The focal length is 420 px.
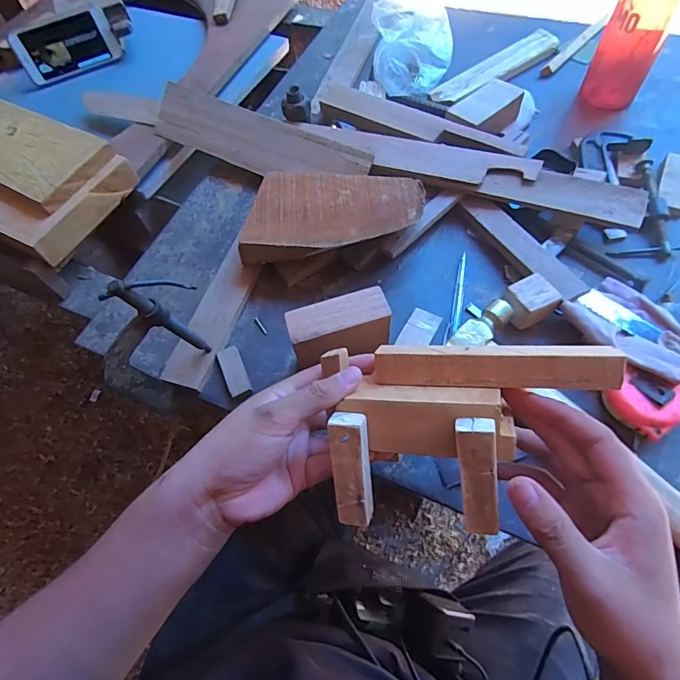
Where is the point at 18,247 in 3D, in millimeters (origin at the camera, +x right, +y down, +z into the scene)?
(-368, -106, 483)

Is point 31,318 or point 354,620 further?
point 31,318

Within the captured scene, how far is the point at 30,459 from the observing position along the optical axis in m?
1.050

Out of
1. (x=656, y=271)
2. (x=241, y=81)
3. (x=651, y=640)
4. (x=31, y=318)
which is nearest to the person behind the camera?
(x=651, y=640)

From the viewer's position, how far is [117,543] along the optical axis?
0.904 ft

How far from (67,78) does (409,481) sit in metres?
0.858

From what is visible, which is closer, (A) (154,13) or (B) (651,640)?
(B) (651,640)

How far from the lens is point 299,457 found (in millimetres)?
314

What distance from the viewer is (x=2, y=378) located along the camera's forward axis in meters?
1.123

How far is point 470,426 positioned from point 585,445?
0.241 ft

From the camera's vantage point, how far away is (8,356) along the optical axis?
1.122 m

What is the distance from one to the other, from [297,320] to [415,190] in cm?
21.3

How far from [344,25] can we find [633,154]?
0.511 metres

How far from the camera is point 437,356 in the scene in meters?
0.276

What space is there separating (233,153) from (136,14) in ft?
1.571

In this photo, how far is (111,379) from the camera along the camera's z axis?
36.1 centimetres

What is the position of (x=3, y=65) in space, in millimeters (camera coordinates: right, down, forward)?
(-598, -488, 751)

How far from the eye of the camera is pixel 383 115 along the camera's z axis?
1.835ft

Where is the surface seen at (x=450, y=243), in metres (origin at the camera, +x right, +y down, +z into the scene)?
(0.131, -0.114, 0.501)

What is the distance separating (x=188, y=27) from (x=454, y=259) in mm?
795

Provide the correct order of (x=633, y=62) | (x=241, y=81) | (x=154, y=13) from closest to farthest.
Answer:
1. (x=633, y=62)
2. (x=241, y=81)
3. (x=154, y=13)

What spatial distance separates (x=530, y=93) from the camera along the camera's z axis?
0.594m

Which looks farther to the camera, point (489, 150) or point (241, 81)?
point (241, 81)
